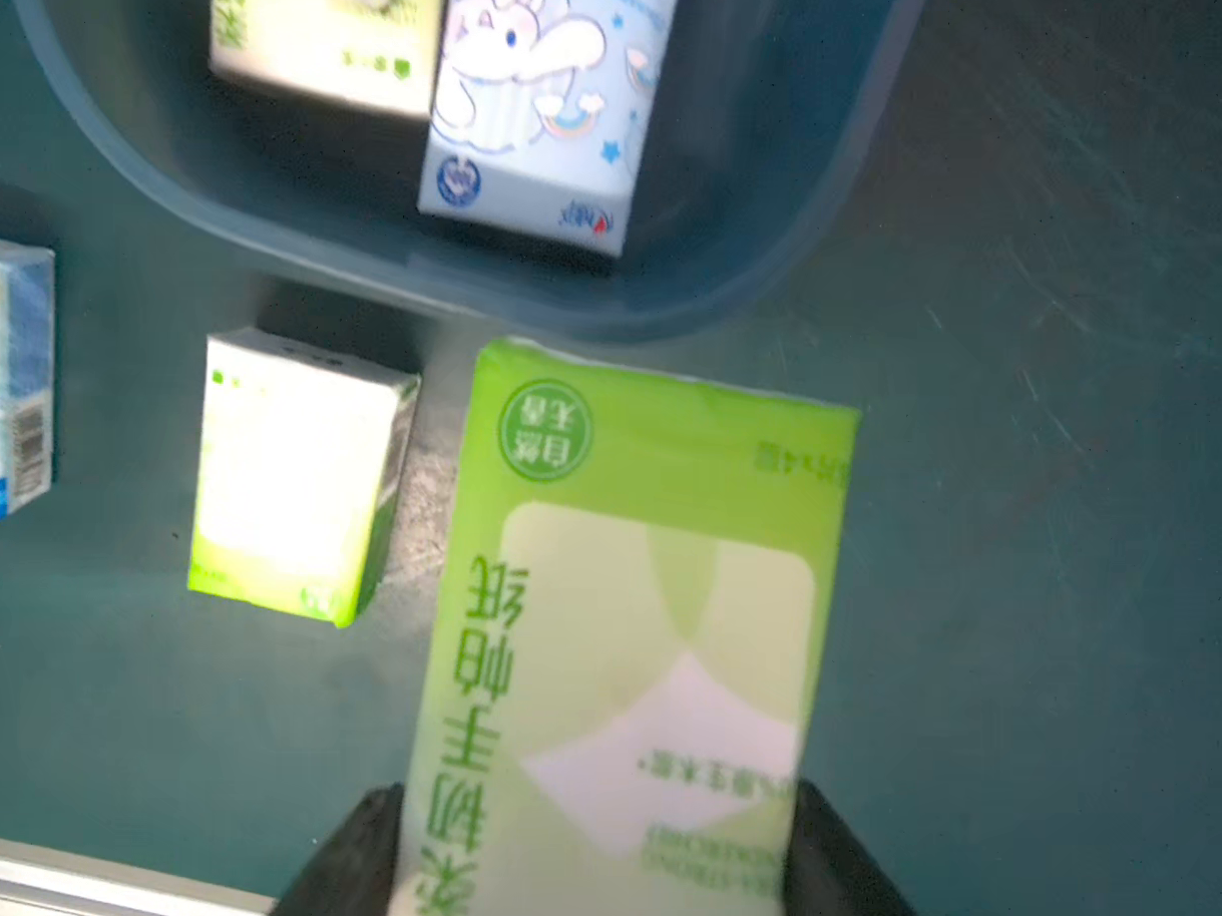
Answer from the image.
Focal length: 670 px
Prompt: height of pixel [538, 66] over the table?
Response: 2.7 centimeters

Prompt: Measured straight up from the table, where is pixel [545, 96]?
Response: 2.7 centimeters

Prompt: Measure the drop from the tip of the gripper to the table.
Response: 13.2 centimeters

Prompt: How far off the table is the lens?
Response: 20.9 centimeters

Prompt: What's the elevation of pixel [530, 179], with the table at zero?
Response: 2.8 centimeters

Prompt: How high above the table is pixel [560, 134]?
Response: 2.7 centimeters

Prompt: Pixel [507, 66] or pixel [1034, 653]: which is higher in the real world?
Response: pixel [507, 66]

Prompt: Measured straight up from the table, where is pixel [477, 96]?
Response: 2.7 centimeters

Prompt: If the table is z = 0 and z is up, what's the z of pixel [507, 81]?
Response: 2.7 centimeters

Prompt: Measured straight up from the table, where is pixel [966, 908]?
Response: 0.0 centimeters

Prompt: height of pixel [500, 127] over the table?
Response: 2.7 centimeters

